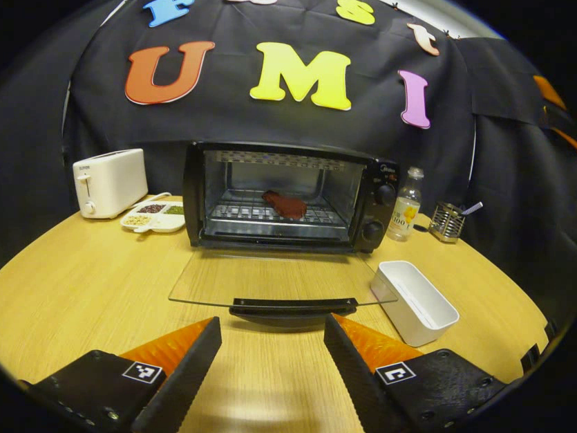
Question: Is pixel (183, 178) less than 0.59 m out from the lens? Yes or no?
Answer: Yes

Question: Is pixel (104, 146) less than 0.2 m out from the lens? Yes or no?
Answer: No

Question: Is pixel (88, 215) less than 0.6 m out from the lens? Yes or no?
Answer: Yes

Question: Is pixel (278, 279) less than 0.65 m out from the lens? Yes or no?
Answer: Yes

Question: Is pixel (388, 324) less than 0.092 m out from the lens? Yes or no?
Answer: No

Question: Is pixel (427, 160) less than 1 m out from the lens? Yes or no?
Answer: Yes

